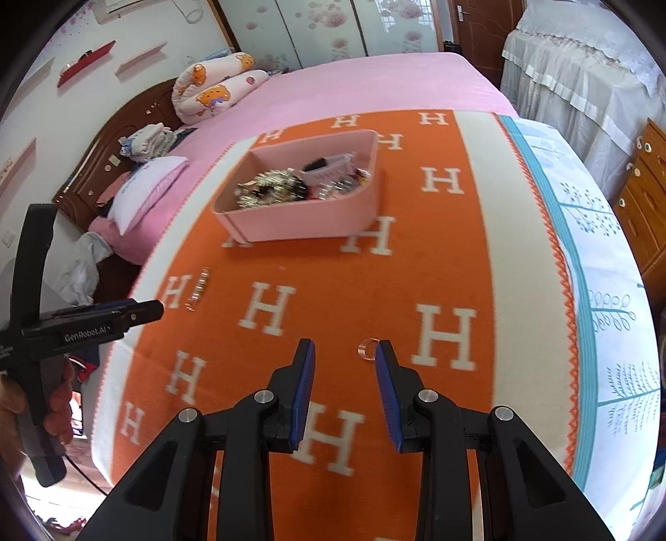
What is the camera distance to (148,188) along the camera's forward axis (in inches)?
27.23

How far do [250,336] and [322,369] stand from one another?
7.2 cm

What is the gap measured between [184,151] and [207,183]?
0.973 metres

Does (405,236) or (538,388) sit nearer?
(538,388)

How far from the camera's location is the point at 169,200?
703mm

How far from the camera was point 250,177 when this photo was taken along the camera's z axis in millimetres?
303

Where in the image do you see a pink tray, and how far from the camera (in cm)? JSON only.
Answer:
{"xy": [291, 225], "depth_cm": 23.1}

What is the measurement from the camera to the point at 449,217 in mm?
218

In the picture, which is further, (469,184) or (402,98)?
(402,98)

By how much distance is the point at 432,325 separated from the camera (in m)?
0.174

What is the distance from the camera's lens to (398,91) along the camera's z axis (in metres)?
0.723

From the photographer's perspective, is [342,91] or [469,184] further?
[342,91]

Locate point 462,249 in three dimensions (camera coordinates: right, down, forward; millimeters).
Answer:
(99, -32, 198)

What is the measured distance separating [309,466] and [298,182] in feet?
0.895

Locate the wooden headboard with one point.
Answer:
(104,137)

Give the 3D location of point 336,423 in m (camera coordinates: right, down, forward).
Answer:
(-0.005, 0.092, 0.155)

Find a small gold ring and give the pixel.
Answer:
(364, 347)

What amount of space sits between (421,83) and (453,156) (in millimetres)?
831

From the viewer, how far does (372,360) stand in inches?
6.75

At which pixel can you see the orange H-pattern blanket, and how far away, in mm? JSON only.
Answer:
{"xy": [325, 291], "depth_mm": 210}

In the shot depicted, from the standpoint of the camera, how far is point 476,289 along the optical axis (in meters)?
0.178
